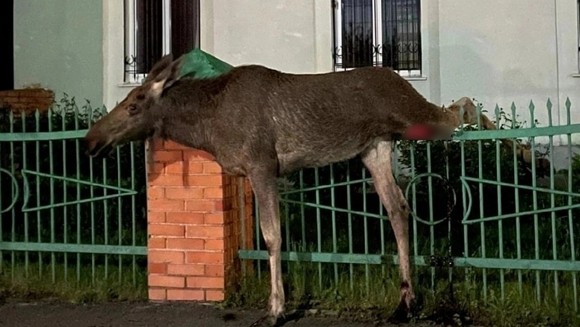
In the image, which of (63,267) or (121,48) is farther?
(121,48)

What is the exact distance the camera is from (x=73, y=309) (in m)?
5.79

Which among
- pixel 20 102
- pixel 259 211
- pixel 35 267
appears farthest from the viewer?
pixel 20 102

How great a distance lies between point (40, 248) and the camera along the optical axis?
6309 mm

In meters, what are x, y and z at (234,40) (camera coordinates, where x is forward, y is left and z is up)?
(11.48, 0.87, 1.90)

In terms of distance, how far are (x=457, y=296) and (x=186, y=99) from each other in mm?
2423

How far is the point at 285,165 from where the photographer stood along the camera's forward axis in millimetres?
5125

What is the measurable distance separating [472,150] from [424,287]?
1.58 meters

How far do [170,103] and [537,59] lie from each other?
700 centimetres

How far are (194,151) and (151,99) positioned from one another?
0.68m

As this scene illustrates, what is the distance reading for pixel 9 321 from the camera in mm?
5492

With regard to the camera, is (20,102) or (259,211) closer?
(259,211)

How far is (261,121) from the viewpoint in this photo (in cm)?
501

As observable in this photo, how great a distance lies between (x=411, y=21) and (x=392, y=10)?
34 centimetres

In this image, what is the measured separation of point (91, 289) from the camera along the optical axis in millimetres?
6082

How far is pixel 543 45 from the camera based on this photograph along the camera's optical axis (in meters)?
10.5

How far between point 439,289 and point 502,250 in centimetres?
63

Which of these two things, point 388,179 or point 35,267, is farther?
point 35,267

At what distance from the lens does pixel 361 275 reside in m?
5.96

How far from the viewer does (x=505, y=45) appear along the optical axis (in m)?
10.6

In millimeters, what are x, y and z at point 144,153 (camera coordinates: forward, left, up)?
(6672, 1312, 94)

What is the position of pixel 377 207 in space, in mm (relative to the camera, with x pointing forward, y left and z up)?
(7574, -895, -453)

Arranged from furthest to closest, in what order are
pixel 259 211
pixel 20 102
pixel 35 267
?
pixel 20 102
pixel 35 267
pixel 259 211
